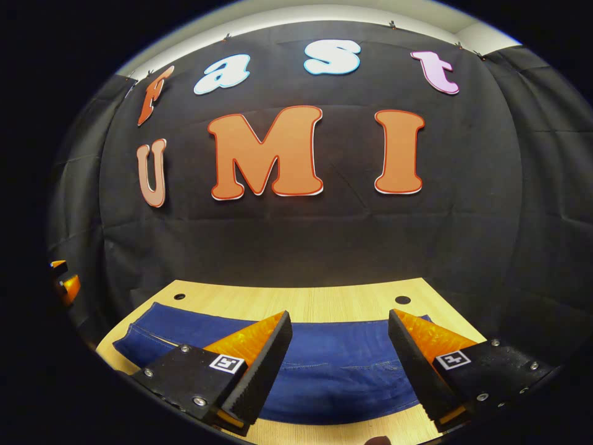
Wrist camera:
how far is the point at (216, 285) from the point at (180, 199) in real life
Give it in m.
Close to 0.389 metres.
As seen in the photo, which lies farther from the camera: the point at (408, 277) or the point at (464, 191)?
The point at (408, 277) sits farther back.
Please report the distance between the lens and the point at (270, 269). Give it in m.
Approximately 0.639 metres.
